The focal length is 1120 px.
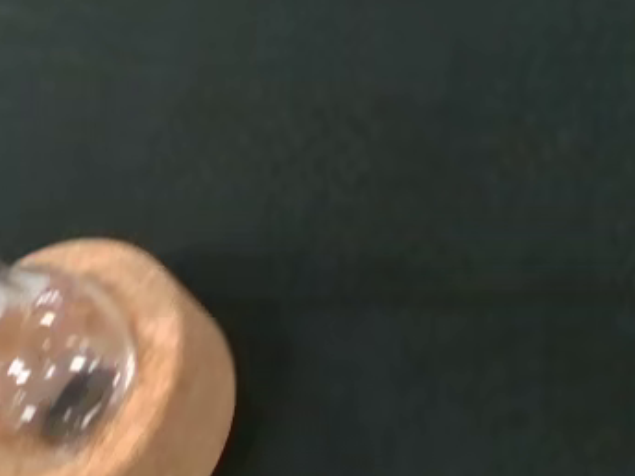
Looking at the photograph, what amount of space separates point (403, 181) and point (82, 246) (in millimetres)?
88

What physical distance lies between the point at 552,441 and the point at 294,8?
0.571 feet

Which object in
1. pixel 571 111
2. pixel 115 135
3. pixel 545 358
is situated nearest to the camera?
pixel 545 358

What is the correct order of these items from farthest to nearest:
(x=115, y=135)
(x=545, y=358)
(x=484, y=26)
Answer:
(x=115, y=135), (x=484, y=26), (x=545, y=358)

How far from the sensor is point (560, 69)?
0.309 meters

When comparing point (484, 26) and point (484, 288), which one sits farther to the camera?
point (484, 26)

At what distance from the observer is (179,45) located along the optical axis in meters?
0.377

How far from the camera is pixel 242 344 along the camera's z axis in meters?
0.297

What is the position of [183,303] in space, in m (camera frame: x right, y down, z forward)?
(-0.033, 0.016, 0.277)

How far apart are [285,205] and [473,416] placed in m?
0.087

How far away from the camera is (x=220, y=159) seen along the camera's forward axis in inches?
13.34

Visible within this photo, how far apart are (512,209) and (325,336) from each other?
0.057 m

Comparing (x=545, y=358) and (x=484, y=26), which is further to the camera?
(x=484, y=26)

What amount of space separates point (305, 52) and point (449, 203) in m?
0.082

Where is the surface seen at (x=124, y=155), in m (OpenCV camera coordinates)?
(-0.062, -0.026, 0.356)

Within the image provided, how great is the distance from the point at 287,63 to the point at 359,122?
40 millimetres

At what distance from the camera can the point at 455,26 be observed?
0.332 m

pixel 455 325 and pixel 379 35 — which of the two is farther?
pixel 379 35

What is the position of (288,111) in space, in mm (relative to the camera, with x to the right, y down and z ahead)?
(-9, -38, 339)

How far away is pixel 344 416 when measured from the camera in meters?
0.275

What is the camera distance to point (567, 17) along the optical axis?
0.318 m

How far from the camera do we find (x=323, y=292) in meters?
0.297

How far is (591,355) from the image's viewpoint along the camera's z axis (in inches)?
10.24
